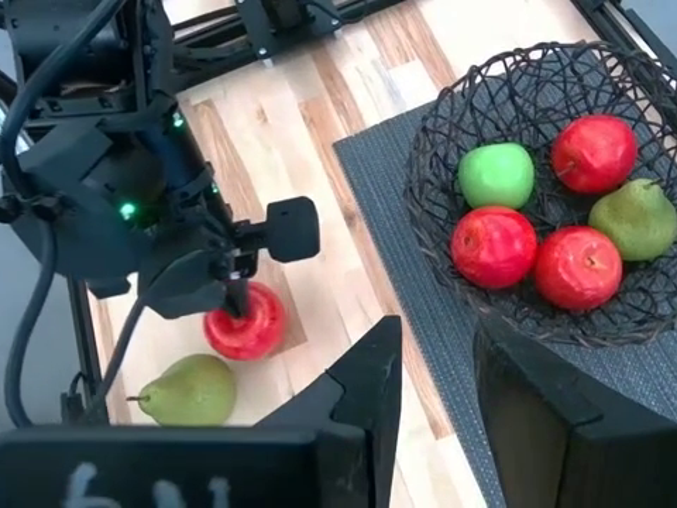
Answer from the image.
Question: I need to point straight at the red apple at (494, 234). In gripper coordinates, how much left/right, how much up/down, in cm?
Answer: Shift 8.2 cm right and 7.7 cm down.

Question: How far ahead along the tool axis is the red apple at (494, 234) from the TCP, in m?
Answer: Approx. 0.315 m.

